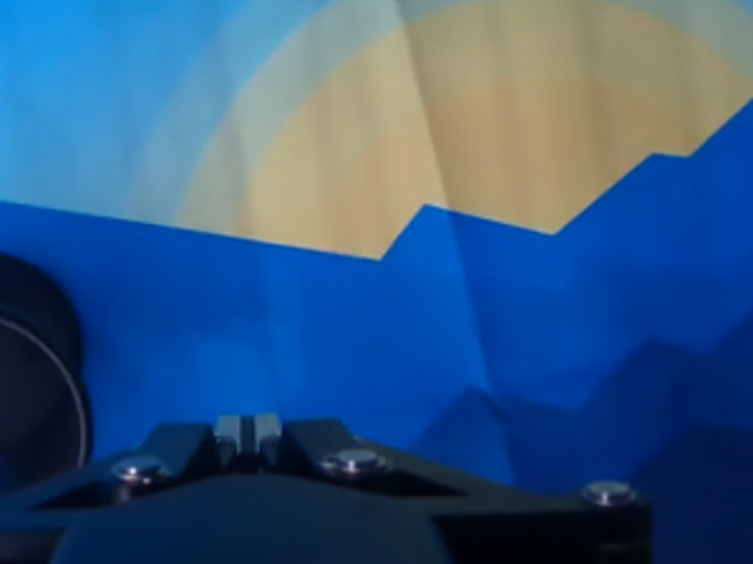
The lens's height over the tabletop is 453 mm.
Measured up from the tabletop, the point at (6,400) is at 15 mm.
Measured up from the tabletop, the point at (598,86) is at 0 mm.
